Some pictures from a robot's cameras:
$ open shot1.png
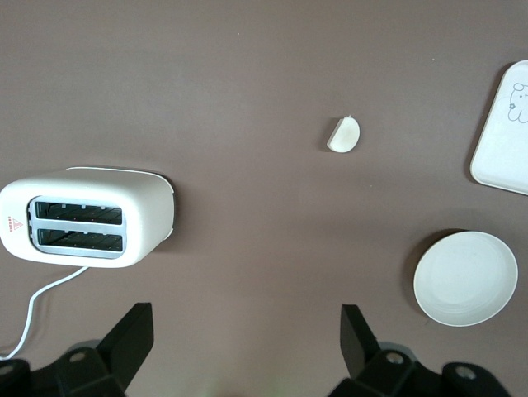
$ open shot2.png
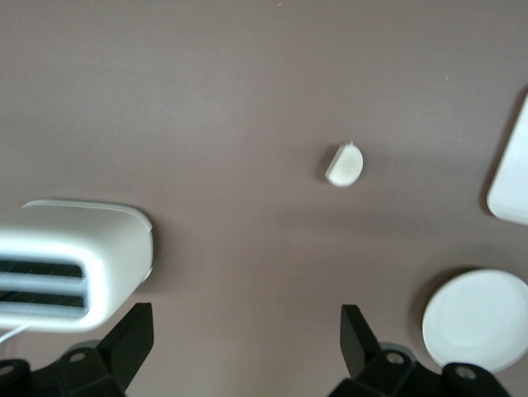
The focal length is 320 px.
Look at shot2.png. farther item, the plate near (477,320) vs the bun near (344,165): plate
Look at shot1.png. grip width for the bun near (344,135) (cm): 4.6
